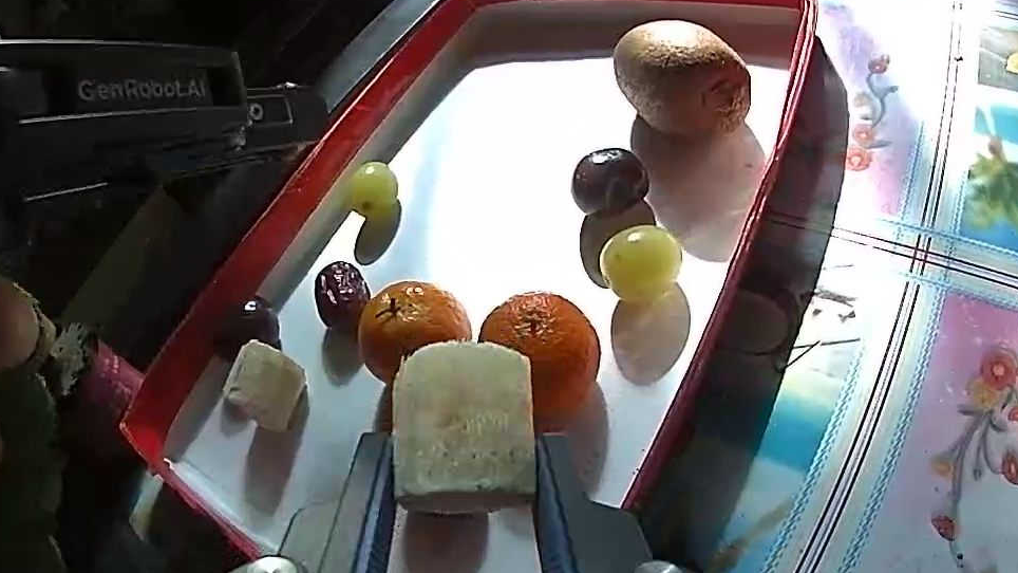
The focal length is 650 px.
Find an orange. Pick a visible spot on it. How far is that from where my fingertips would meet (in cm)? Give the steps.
Where the fingertips would meet: pixel (465, 471), depth ≈ 12.9 cm
Orange: pixel (546, 327), depth ≈ 17.8 cm
Forward = object depth - fingertip depth = 17.8 - 12.9 = 4.9 cm
Right of the fingertips ≈ 2.3 cm
Down from the fingertips ≈ -2.7 cm
Total distance = sqrt(forward^2 + right^2 + down^2) = sqrt(4.9^2 + 2.3^2 + (-2.7)^2) = 6.0 cm
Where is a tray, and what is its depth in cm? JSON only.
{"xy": [487, 108], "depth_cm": 31.2}
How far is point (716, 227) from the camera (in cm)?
20.8
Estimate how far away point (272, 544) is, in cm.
21.0
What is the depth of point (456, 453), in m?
0.107
